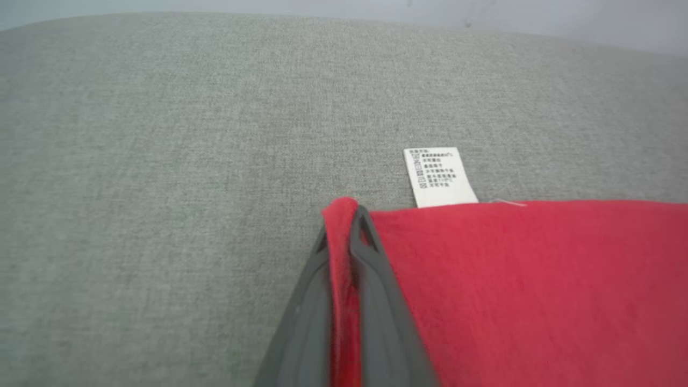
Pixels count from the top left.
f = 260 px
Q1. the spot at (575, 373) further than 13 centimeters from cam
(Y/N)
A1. N

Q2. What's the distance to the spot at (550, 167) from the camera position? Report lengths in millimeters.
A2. Depth: 104 millimeters.

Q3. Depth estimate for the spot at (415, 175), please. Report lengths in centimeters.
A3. Its depth is about 10.0 centimeters.

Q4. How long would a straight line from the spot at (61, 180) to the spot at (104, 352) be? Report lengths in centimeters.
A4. Just about 6.8 centimeters.

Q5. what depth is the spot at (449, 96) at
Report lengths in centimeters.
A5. About 12.0 centimeters from the camera.

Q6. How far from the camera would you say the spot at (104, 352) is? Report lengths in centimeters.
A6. About 7.2 centimeters from the camera.

